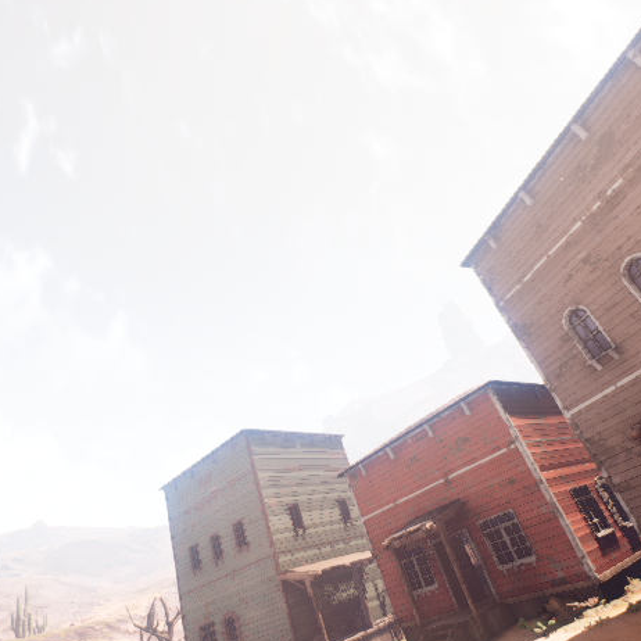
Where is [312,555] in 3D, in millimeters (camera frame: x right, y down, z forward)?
(-422, 11679, 21134)

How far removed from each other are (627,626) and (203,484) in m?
19.8

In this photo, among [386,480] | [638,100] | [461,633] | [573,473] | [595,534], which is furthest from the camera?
[386,480]

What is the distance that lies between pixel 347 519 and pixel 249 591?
22.9 ft

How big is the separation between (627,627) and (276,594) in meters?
14.0

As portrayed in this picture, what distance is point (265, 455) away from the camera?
2279 cm

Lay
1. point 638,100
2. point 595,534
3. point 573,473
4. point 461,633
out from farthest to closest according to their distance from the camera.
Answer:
point 573,473, point 595,534, point 461,633, point 638,100

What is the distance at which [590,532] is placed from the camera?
527 inches

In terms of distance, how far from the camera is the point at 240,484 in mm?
21989

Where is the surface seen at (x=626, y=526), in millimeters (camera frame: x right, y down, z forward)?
(10084, 6899, 14713)

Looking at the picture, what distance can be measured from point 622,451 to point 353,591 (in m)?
15.6

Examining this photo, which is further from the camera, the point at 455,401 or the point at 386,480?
the point at 386,480

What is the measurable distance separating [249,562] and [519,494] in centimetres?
1318

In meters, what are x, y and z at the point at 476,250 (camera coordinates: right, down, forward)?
(5.36, -2.33, 15.85)

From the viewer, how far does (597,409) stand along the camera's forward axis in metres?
12.2

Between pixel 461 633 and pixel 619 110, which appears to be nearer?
pixel 619 110

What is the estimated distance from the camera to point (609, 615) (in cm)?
1078

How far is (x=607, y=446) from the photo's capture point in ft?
39.5

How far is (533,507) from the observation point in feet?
44.6

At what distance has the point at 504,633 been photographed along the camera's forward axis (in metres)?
12.5

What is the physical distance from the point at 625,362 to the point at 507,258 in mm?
4727

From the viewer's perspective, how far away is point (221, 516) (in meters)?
22.4

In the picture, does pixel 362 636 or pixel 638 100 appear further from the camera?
pixel 362 636
